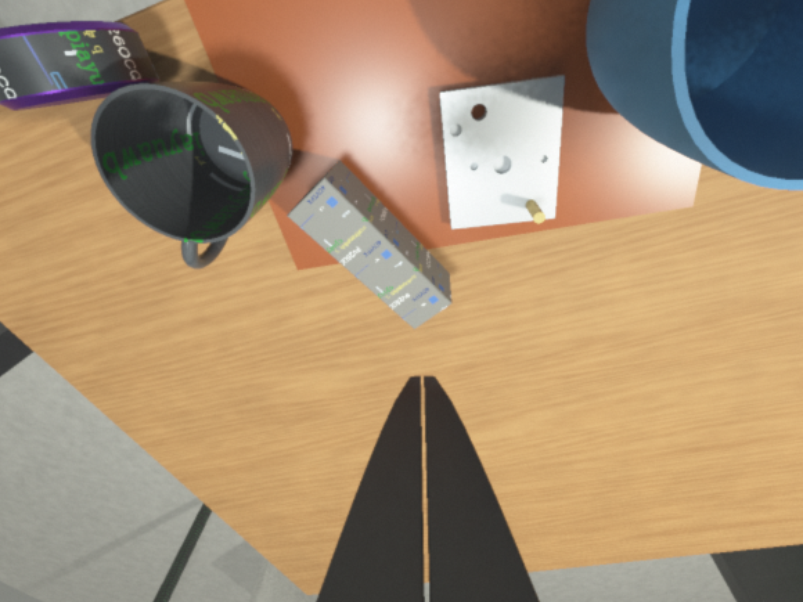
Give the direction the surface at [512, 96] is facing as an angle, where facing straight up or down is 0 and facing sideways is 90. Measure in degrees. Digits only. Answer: 0
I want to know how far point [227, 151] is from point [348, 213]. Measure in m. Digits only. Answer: 0.118
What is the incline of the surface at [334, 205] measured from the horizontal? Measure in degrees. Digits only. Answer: 0
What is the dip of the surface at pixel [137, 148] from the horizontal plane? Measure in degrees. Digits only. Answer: 88
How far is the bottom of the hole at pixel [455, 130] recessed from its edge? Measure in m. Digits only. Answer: 0.004
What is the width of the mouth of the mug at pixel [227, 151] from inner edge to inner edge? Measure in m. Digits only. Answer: 0.084
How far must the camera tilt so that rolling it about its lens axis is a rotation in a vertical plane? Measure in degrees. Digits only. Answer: 56
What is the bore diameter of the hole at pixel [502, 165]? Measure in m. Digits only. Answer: 0.014
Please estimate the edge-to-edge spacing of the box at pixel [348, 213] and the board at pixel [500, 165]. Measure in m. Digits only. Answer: 0.032
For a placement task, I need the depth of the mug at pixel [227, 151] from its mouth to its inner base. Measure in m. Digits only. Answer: 0.093
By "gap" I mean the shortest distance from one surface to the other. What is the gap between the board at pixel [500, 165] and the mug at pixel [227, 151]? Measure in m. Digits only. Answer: 0.114
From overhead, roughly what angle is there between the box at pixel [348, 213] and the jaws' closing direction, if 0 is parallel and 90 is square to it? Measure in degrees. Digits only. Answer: 49
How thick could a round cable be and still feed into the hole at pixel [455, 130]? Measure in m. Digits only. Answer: 0.009
